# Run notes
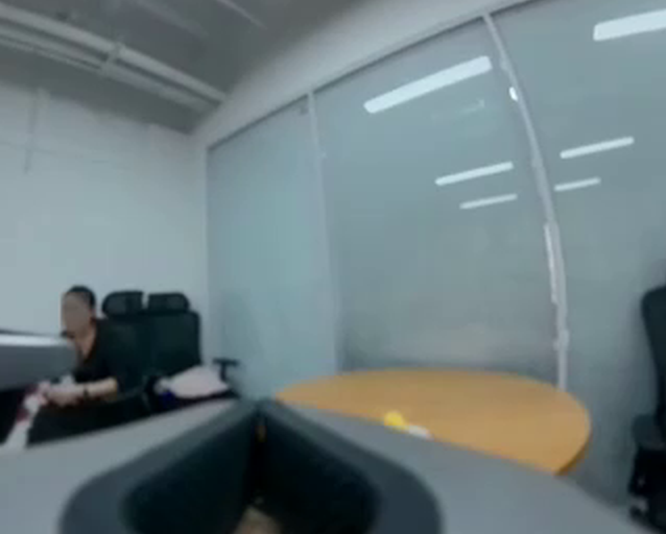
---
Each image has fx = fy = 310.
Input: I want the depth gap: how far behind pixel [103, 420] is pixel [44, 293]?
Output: 0.29 m, approximately.
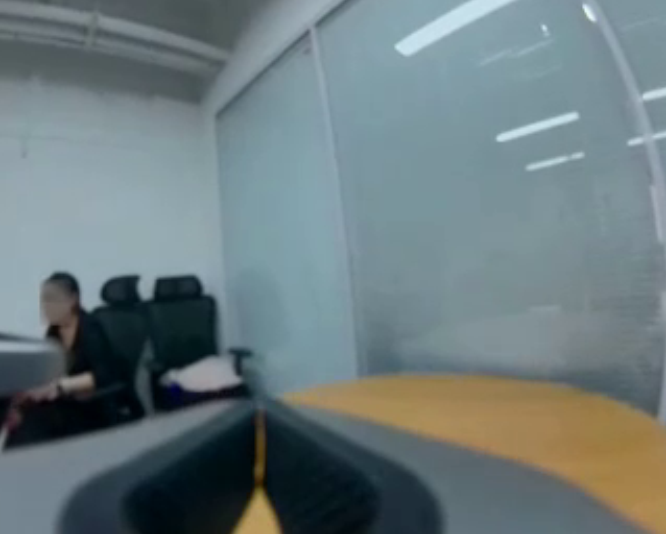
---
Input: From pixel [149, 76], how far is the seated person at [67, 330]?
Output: 2.00 m or so.
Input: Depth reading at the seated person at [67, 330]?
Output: That's 1.10 m.
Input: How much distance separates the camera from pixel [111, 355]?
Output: 1.14 m or so.
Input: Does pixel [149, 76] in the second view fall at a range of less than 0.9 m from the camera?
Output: No
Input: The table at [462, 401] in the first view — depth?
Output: It's roughly 0.97 m from the lens.
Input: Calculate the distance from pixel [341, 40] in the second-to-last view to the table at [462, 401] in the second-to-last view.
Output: Around 1.97 m, point to point.
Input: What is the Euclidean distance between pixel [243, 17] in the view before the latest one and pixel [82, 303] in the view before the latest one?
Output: About 2.62 m.
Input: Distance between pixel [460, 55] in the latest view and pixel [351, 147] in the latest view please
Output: Around 0.55 m.
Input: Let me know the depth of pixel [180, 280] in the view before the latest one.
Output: Maybe 2.19 m.
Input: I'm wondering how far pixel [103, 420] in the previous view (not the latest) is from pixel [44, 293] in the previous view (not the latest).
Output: approx 0.94 m
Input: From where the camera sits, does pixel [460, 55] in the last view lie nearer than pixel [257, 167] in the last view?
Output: Yes
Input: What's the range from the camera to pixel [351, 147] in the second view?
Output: Looks like 1.30 m.
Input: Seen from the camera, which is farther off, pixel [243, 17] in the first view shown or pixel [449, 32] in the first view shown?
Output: That would be pixel [243, 17] in the first view shown.
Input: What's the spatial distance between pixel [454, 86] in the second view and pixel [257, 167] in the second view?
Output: It's about 1.16 m.
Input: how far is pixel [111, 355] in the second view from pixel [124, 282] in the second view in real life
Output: approx 0.52 m
